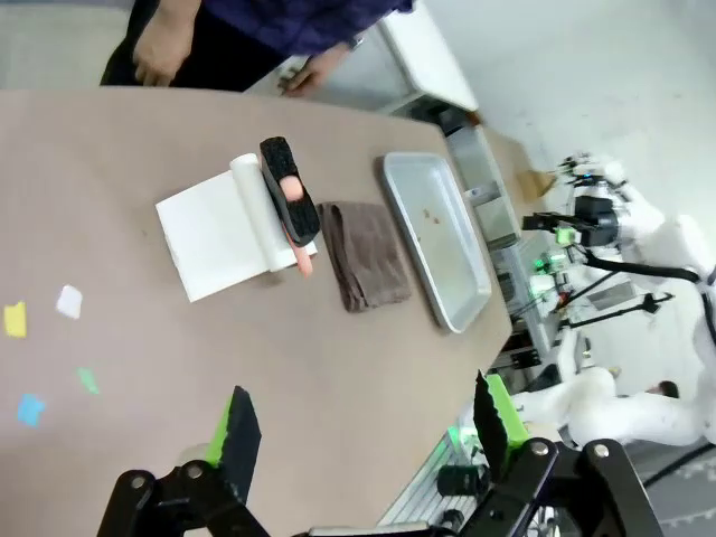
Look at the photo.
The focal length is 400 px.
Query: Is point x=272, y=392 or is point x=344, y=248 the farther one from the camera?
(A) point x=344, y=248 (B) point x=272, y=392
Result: A
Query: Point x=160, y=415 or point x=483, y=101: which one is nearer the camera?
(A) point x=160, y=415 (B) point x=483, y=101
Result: A
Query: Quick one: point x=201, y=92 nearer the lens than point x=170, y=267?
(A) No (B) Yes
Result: A
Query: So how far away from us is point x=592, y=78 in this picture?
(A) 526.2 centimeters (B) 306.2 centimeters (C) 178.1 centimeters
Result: B
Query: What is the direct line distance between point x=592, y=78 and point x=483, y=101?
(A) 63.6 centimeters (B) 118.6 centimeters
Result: B
